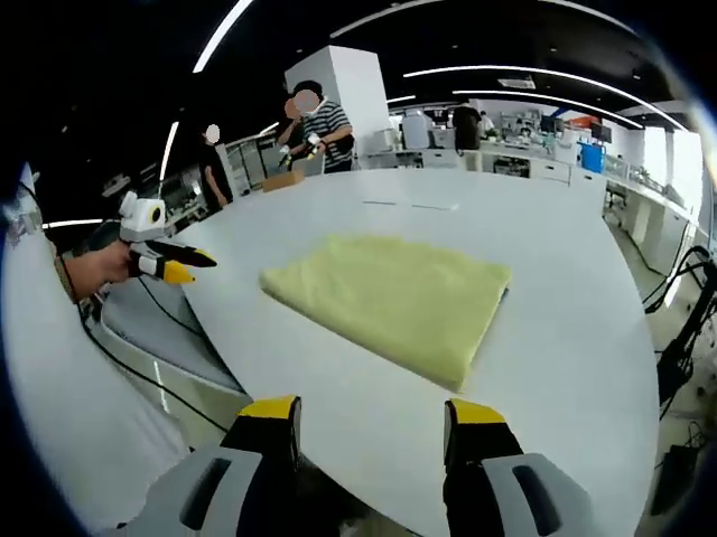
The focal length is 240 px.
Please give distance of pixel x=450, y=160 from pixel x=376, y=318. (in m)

Around 2.396 m.

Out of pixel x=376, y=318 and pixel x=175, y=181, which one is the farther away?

Pixel x=175, y=181.

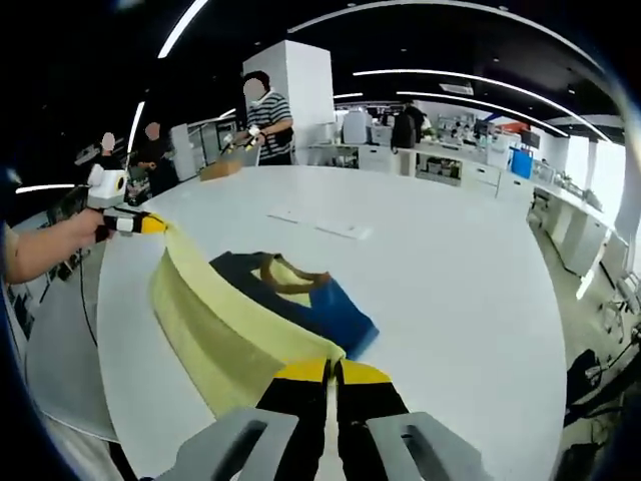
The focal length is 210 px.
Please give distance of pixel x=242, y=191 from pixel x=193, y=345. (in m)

Around 0.751 m.

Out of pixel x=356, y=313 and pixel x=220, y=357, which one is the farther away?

Pixel x=356, y=313.

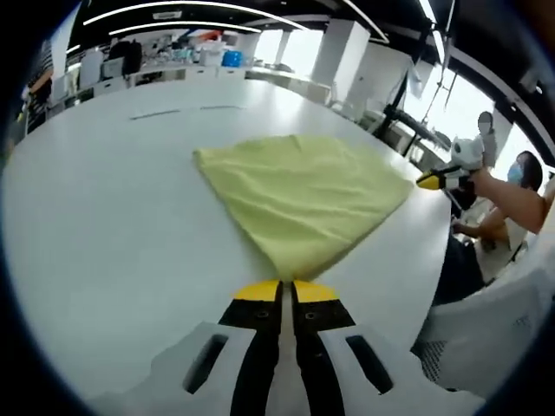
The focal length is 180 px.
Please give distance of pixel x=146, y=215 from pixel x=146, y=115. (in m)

Around 0.318 m.

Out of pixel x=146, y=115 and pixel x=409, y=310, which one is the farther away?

Pixel x=146, y=115.

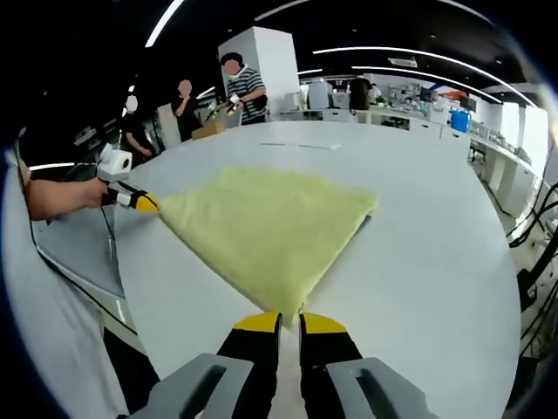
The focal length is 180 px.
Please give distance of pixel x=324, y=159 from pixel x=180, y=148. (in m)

Around 1.187 m.

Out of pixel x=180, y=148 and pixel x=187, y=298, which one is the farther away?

Pixel x=180, y=148.

